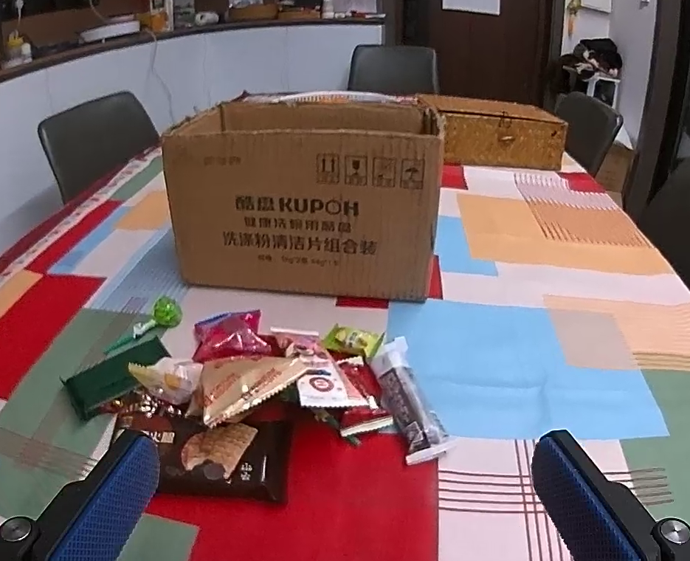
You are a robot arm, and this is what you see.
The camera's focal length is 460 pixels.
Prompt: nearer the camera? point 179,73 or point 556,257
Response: Point 556,257.

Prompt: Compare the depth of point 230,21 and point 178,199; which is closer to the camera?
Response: Point 178,199.

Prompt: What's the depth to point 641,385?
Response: Roughly 30.5 centimeters.

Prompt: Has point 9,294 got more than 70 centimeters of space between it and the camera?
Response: No.

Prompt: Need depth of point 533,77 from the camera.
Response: Roughly 232.5 centimeters.

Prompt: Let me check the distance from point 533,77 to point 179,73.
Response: Roughly 193.4 centimeters.

